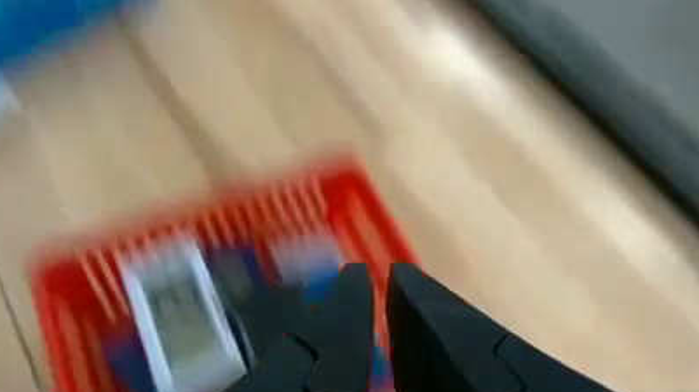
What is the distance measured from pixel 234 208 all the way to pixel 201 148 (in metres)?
0.09

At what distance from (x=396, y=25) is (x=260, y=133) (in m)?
0.14

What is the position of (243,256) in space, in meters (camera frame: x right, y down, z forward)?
(-0.050, 0.028, 0.263)

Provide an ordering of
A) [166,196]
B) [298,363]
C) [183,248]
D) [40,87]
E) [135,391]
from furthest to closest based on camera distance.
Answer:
[40,87] → [166,196] → [183,248] → [135,391] → [298,363]

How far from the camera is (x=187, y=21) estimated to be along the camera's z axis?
396 millimetres

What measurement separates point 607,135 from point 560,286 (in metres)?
0.12

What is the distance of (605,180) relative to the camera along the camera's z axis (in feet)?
1.22

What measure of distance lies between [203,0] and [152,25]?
4.3 cm

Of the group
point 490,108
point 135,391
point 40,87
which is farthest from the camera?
point 490,108

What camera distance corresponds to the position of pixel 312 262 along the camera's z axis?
0.27 metres

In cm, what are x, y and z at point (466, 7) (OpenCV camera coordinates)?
(9.1, -14.7, 44.4)

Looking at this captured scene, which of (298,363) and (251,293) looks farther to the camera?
(251,293)

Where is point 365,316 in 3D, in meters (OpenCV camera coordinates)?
(0.002, 0.017, 0.081)

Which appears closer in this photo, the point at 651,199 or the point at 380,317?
the point at 380,317

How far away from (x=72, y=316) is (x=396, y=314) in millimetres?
191

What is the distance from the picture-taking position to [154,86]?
362 millimetres

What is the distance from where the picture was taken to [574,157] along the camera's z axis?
14.89 inches

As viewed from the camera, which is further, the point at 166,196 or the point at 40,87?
the point at 40,87

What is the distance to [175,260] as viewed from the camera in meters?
0.25

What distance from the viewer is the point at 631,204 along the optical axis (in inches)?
14.29

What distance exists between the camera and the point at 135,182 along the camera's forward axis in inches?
12.72

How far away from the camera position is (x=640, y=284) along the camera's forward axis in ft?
1.09

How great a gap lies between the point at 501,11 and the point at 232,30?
19.9 cm
